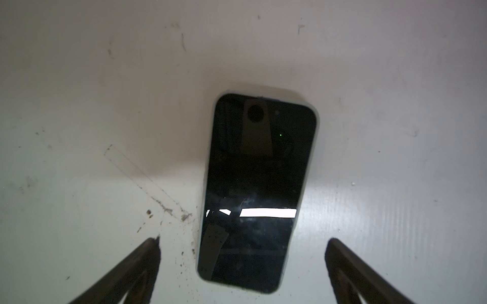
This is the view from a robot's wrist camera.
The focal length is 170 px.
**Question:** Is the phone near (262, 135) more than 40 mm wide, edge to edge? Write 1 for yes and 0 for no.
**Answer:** 1

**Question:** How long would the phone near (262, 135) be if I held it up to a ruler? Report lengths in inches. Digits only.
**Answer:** 5.8

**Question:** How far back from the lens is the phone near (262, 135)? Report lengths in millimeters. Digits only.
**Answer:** 122

